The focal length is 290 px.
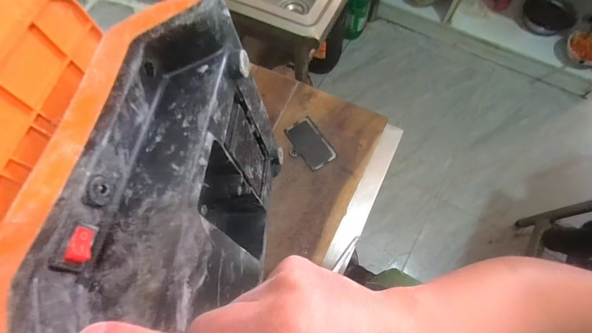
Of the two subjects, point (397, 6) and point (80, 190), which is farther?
point (397, 6)

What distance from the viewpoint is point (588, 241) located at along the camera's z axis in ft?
3.549

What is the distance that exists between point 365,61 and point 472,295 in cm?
166.5

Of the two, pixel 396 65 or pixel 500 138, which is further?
pixel 396 65

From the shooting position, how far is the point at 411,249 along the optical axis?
53.14 inches

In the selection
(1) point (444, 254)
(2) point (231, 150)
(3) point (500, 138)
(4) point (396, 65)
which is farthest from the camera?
(4) point (396, 65)

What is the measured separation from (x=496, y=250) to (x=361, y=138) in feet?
3.832

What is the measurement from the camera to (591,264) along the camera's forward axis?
1.121 m

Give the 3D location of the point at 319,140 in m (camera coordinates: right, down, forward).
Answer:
(0.048, -0.052, 0.592)

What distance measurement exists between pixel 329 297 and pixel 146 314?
0.082 m

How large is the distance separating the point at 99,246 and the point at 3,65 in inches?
4.34

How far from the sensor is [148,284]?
133 mm

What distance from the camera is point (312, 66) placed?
5.274 ft

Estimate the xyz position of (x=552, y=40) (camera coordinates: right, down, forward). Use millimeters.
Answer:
(1364, -670, 1536)

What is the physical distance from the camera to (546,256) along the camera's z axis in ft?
3.726

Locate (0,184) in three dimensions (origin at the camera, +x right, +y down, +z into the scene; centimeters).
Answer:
(-15.5, 0.9, 15.2)

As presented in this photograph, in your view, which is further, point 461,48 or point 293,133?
point 461,48

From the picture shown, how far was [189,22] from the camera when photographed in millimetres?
187

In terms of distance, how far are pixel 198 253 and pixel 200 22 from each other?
0.147 m

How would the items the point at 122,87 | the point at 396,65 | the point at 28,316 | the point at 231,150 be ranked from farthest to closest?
the point at 396,65 > the point at 231,150 > the point at 122,87 > the point at 28,316

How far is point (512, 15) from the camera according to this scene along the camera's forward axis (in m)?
1.720

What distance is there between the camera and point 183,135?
0.177m

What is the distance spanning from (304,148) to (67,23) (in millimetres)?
434
